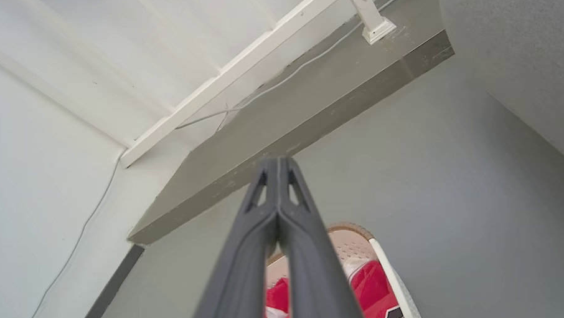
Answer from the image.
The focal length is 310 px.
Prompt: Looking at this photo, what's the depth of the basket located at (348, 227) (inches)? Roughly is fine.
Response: 17 inches.

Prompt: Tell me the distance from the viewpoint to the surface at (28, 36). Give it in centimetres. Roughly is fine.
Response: 76 centimetres.

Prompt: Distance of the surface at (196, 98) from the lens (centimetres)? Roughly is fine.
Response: 84 centimetres.

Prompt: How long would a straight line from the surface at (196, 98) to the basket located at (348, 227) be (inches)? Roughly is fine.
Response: 23 inches.

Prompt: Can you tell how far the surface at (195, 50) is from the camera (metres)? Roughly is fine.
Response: 0.76 metres.

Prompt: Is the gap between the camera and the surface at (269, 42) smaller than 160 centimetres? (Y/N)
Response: Y.

